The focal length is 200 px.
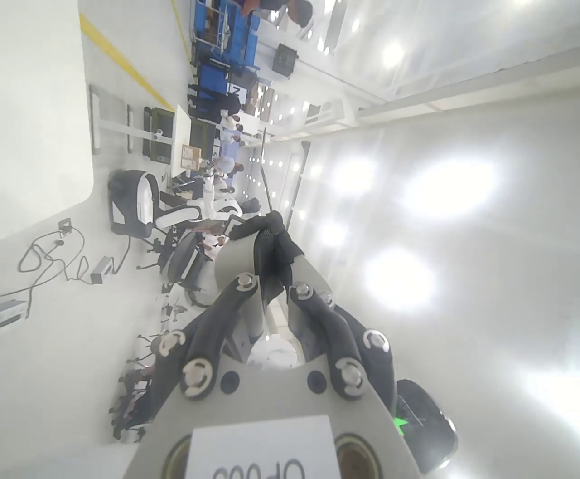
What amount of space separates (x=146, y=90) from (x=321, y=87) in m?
4.337

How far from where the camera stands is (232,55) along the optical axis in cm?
450.4

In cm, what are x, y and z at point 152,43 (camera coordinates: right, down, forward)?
(-162.3, -249.9, 260.1)

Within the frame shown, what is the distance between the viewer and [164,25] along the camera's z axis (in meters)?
2.917

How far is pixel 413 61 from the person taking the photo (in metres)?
4.041

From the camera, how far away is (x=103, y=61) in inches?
66.25

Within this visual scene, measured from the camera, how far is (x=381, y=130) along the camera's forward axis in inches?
188.57

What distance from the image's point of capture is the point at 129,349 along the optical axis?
3086mm

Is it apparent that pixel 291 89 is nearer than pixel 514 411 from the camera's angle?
No

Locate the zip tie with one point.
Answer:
(269, 198)

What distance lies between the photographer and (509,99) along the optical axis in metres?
3.256

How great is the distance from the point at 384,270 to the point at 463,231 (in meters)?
1.520

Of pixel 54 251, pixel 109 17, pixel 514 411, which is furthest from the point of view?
pixel 514 411

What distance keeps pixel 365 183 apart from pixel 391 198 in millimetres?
759

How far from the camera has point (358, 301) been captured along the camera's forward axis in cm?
477.9

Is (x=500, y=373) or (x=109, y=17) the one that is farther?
(x=500, y=373)

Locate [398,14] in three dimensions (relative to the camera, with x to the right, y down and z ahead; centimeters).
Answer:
(244.8, -456.4, 413.0)

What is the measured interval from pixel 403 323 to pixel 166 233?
476.4 cm
